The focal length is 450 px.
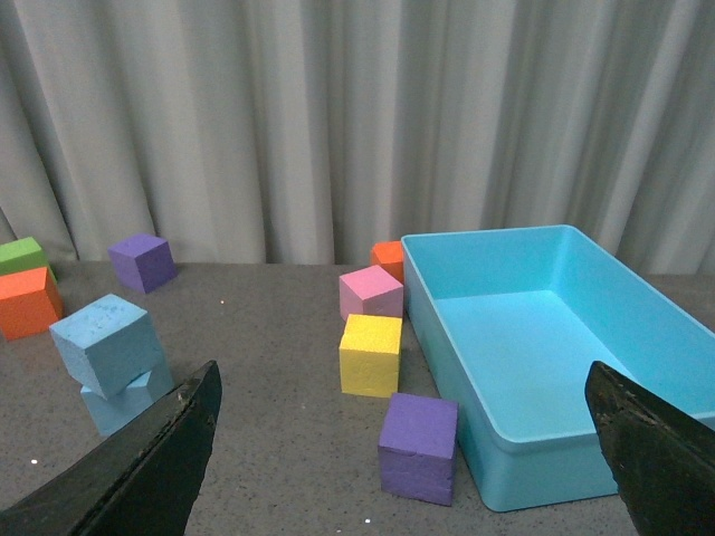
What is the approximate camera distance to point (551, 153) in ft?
2.105

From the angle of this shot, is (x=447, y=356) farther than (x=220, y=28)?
No

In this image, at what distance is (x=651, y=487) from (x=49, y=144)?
789 mm

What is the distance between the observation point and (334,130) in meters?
0.645

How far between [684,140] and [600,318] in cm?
31.4

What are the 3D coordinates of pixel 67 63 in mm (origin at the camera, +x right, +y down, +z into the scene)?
(-365, -264, 553)

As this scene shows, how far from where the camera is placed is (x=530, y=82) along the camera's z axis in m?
0.618

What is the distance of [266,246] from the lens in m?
0.731

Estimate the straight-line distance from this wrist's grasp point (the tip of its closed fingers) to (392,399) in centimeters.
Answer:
29.8

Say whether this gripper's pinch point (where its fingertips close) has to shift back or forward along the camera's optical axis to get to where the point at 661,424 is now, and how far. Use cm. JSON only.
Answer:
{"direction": "back", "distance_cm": 2.3}

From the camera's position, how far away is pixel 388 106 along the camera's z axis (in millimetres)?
605

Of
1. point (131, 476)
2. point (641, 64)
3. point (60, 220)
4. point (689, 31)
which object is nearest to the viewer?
point (131, 476)

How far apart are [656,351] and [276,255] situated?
21.25 inches

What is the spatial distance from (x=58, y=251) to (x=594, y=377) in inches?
32.42

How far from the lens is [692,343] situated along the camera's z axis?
409 mm

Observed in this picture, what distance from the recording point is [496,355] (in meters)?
0.519

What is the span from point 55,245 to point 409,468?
2.190 feet

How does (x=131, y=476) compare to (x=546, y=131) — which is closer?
(x=131, y=476)

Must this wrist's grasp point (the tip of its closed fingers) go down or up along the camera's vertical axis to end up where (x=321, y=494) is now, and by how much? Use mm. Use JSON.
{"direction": "down", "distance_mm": 163}

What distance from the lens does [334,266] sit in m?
0.710

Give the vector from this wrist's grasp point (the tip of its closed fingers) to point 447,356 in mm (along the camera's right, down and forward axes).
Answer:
(74, 54, 308)

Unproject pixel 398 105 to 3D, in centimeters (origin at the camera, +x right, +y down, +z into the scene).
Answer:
(5.4, -22.8, 60.3)

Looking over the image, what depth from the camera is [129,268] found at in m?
0.631

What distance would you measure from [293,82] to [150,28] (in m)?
0.188

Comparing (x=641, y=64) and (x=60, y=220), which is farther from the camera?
(x=60, y=220)

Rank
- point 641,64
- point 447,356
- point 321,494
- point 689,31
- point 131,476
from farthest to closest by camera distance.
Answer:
point 641,64, point 689,31, point 447,356, point 321,494, point 131,476

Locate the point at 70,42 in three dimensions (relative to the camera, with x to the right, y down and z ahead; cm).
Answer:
(-35.5, -28.5, 54.4)
